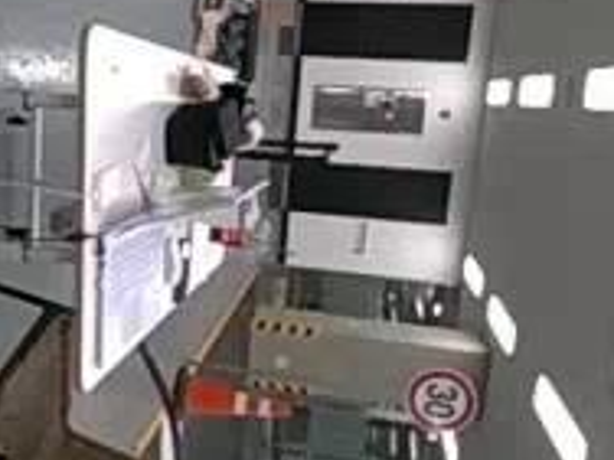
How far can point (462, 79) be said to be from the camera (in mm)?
9310

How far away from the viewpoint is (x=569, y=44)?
20.166 ft

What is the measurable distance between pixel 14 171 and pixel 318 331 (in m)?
5.858

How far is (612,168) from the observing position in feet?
16.331

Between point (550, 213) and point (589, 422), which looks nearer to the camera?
point (589, 422)

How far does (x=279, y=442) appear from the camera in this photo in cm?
1008.4

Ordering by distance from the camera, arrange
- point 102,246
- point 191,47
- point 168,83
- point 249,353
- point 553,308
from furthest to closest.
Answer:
point 249,353
point 553,308
point 191,47
point 168,83
point 102,246

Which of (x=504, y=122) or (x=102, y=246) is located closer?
(x=102, y=246)

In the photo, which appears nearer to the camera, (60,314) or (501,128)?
(60,314)

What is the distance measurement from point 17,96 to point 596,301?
14.803 ft

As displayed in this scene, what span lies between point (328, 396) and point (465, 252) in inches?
113.13

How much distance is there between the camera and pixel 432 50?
9.259 meters

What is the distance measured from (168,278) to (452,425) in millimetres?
4020

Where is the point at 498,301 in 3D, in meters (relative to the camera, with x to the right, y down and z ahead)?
(1.870, 0.732, 7.666)

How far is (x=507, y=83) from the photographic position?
823.0cm

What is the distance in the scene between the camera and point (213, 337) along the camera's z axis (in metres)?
6.173

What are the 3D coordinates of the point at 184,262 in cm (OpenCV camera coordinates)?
(-30.2, 8.0, 170.9)

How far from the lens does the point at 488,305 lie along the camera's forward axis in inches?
318.14

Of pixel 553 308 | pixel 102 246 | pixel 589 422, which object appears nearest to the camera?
pixel 102 246

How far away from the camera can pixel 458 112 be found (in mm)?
9371

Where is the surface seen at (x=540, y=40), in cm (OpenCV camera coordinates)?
(209.4, -175.3, 707.6)

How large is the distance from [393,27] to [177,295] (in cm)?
812.2

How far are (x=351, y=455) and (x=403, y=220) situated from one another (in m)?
3.345
